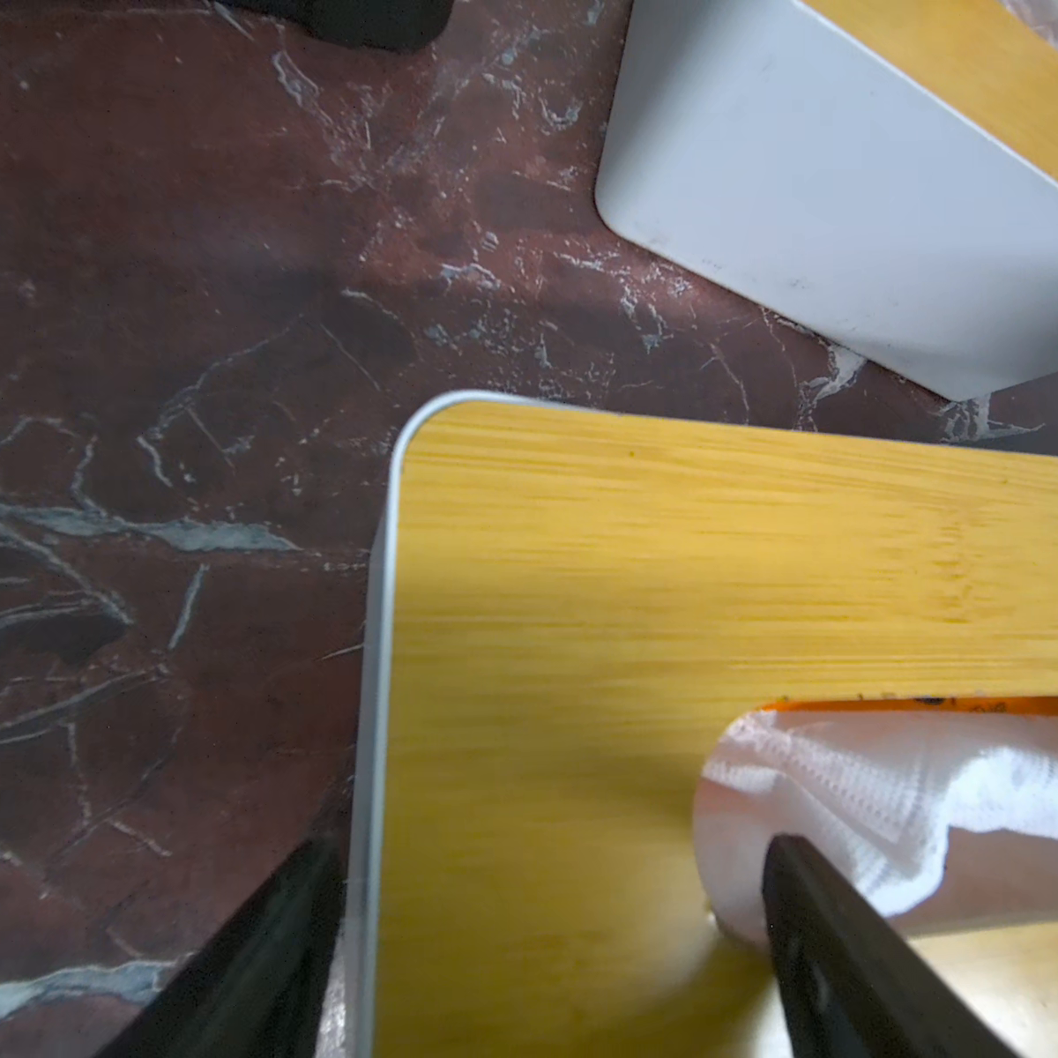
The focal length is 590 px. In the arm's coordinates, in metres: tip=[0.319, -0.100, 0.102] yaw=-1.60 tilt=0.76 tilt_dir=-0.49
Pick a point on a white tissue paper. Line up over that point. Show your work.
White tissue paper: at (871, 784)
Spot straight below the gripper: (550, 862)
Error right in the picture ≈ 0.053 m
Error up in the picture ≈ 0.010 m
Picture right, in the arm's axes = (cos(yaw), sin(yaw)) = (cos(-1.60), sin(-1.60)) = (-0.029, -1.000)
Picture up, in the arm's axes = (-sin(yaw), cos(yaw)) = (1.000, -0.029)
Move = error right × picture right + error up × picture up = 0.053 × (-0.029, -1.000) + 0.010 × (1.000, -0.029) = (0.008, -0.053) m
New position = tip + move = (0.319, -0.100) + (0.008, -0.053) = (0.327, -0.153) m
Distance to move = √(0.008² + (-0.053)²) = 0.054 m
Lined up already (within 0.02 m)? 0.054 ≥ 0.02, so no
